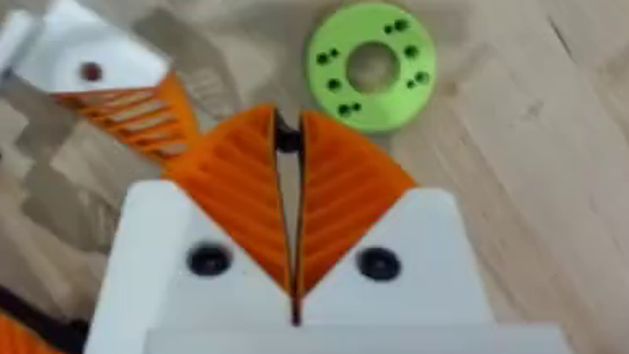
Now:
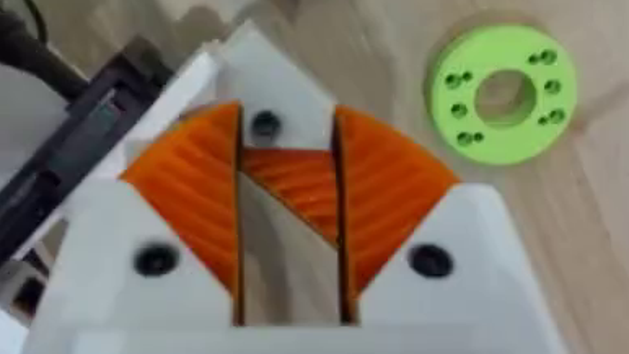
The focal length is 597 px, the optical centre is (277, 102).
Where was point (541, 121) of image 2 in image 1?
[410, 85]
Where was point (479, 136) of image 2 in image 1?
[358, 105]
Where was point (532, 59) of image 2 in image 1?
[387, 29]
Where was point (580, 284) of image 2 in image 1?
[488, 238]
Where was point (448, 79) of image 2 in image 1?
[320, 58]
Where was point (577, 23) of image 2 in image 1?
out of view
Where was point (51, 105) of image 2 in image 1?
out of view
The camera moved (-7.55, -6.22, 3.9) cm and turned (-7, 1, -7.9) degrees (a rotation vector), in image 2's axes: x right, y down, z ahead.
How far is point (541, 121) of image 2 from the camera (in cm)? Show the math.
In image 1: (410, 85)
Lens distortion: small
Corrected for the turn = (410, 85) rotated by (7, -1, 7.9) degrees = (406, 30)
Shift in x = 406 − 541 = -135 px
Pixels from centre = 406 − 277 = 129 px
Depth = (focal length × move right − pixels from centre × move ahead) ÷ shift = (597 × (-7.55) − 129 × 3.9) ÷ (-135) = (-4507.35 − 503.1) ÷ (-135) = -5010.45 ÷ (-135) = 37.1 cm
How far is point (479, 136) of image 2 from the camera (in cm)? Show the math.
In image 1: (358, 105)
Lens distortion: small
Corrected for the turn = (358, 105) rotated by (7, -1, 7.9) degrees = (352, 43)
Shift in x = 352 − 479 = -127 px
Pixels from centre = 352 − 277 = 75 px
Depth = (focal length × move right − pixels from centre × move ahead) ÷ shift = (597 × (-7.55) − 75 × 3.9) ÷ (-127) = (-4507.35 − 292.5) ÷ (-127) = -4799.85 ÷ (-127) = 37.8 cm
